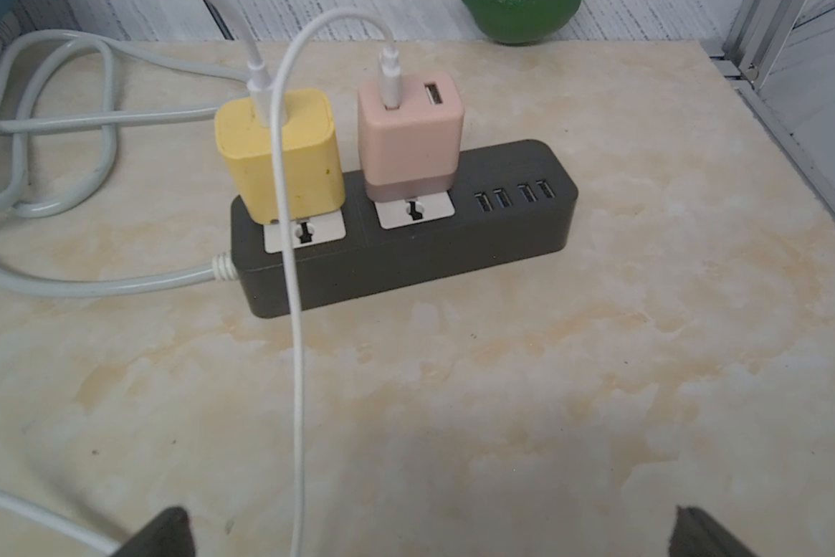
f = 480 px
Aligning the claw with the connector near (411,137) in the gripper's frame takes 1.0 centimeters left and 4.1 centimeters up.
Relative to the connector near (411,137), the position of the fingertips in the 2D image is lower.
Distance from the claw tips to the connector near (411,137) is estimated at 11.3 centimeters.
